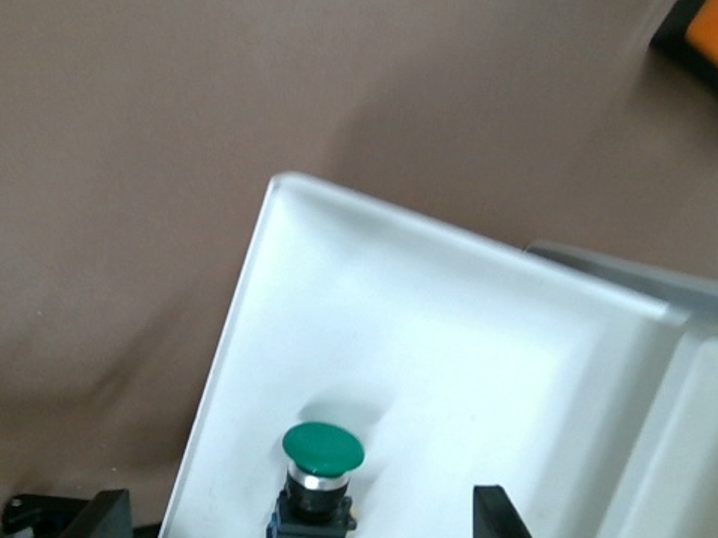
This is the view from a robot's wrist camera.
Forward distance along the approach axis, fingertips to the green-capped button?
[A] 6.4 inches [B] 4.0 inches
B
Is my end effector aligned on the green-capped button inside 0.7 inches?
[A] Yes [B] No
B
